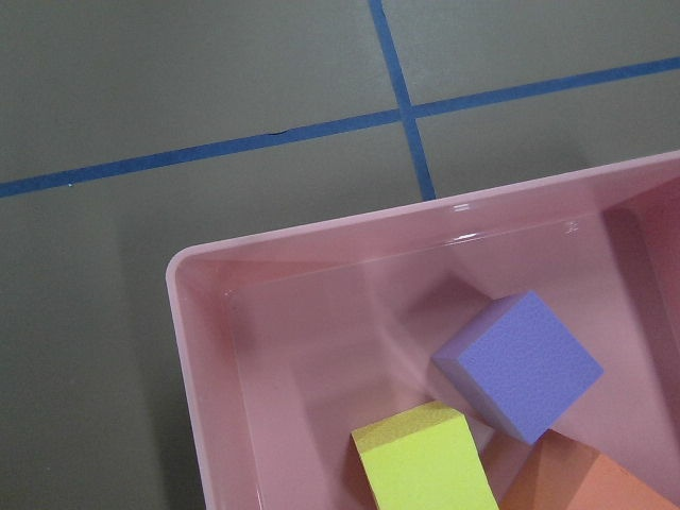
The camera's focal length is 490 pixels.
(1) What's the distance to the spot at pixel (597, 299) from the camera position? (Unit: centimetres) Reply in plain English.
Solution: The depth is 35.1 centimetres.
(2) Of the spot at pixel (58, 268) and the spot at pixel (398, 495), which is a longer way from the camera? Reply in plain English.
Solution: That's the spot at pixel (58, 268).
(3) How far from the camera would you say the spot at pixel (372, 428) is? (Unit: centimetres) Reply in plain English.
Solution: I'd estimate 31.5 centimetres.
